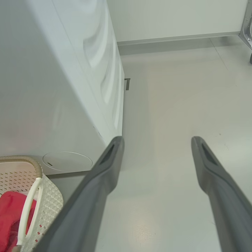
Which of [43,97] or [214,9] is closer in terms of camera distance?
[43,97]

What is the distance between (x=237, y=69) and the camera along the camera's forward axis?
0.624 metres

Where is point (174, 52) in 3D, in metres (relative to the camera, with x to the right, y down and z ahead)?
(0.223, -0.336, 0.765)

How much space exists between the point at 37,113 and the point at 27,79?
6.2 cm

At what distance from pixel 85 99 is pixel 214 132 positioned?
37.5cm

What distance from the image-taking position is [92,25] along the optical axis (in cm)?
32.7

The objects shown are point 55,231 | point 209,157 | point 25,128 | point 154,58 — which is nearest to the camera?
point 55,231

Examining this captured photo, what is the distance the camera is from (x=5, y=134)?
0.318 meters

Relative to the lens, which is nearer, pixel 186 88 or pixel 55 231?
pixel 55 231

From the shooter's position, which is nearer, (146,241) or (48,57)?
(48,57)

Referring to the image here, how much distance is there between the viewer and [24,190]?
44.4cm

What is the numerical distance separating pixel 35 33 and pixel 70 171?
0.318m

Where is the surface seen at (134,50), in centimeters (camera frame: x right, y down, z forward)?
(4.2, -36.2, 82.9)

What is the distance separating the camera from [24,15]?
6.83 inches

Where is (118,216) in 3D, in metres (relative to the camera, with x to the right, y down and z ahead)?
(-0.015, 0.196, 0.379)

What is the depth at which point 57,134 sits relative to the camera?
1.049ft

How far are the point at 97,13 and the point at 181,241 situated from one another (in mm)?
499

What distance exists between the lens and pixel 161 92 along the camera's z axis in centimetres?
61.3

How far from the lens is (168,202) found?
37.4cm

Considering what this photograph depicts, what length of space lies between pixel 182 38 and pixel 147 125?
1.539ft

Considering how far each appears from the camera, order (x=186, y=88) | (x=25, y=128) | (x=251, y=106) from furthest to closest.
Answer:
1. (x=186, y=88)
2. (x=251, y=106)
3. (x=25, y=128)

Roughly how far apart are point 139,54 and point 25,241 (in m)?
0.758

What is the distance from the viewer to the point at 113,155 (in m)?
0.088
